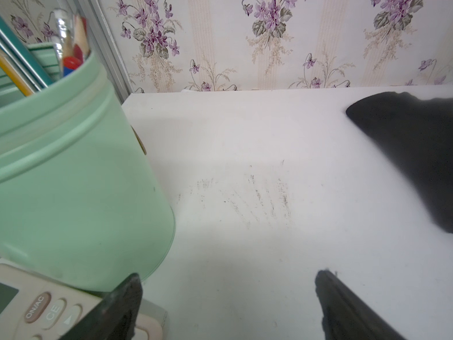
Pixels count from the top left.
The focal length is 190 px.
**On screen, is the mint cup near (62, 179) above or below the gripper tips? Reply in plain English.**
The mint cup near (62, 179) appears above the gripper tips in the photo.

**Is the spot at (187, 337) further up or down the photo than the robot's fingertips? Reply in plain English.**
The spot at (187, 337) is further down in the photo.

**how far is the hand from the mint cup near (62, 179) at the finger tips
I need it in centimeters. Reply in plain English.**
The fingertips are 9.5 centimeters from the mint cup near (62, 179).

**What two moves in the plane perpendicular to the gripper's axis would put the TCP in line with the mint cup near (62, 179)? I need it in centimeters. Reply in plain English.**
The in-plane displacement from the gripper axis to the mint cup near (62, 179) amounts to 8.2 centimeters left and 4.2 centimeters up.

